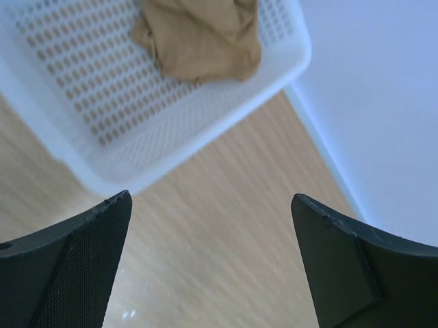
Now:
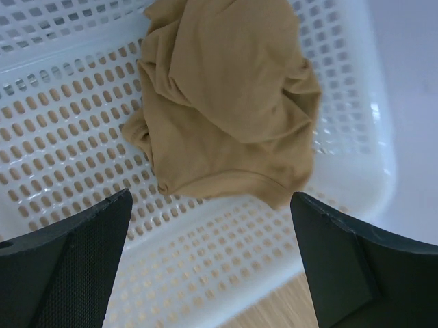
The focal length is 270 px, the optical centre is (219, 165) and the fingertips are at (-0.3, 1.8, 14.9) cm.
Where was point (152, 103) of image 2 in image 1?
[151, 10]
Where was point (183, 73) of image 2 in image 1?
out of view
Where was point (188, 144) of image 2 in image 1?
[180, 37]
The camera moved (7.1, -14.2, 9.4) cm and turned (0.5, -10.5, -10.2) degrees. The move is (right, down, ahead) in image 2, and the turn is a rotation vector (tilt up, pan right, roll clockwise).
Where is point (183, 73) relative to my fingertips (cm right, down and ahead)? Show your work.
Same point in image 1: out of view, so can't triangulate
Estimated depth ≈ 22.0 cm
Right of the camera = (x − centre x) × depth ÷ focal length = (183 − 219) × 22.0 ÷ 270 = -2.9 cm
Down from the camera = (y − centre y) × depth ÷ focal length = (73 − 165) × 22.0 ÷ 270 = -7.5 cm
Offset = (right, down, depth) − fingertips = (-2.9, -7.5, 22.0) − (-0.3, 1.8, 14.9) = (-2.6, -9.3, 7.1) cm
Would closing now pinch that exact spot? no
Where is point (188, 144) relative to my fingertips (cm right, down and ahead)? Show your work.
Same point in image 1: (180, 37)
Lens distortion: small
With the camera's turn undone = (180, 37) rotated by (-0.5, 10.5, 10.2) degrees = (252, 40)
Shift in y = 40 − 144 = -104 px
Pixels from centre = 40 − 165 = -125 px
Depth = (focal length × move down − pixels from centre × move ahead) ÷ shift = (270 × (-14.2) − (-125) × 9.4) ÷ (-104) = (-3834 − (-1175)) ÷ (-104) = -2659 ÷ (-104) = 25.6 cm
Right of the camera = (x − centre x) × depth ÷ focal length = (188 − 219) × 25.6 ÷ 270 = -2.9 cm
Down from the camera = (y − centre y) × depth ÷ focal length = (144 − 165) × 25.6 ÷ 270 = -2.0 cm
Offset = (right, down, depth) − fingertips = (-2.9, -2.0, 25.6) − (-0.3, 1.8, 14.9) = (-2.6, -3.8, 10.7) cm
Would closing now pinch that exact spot? no
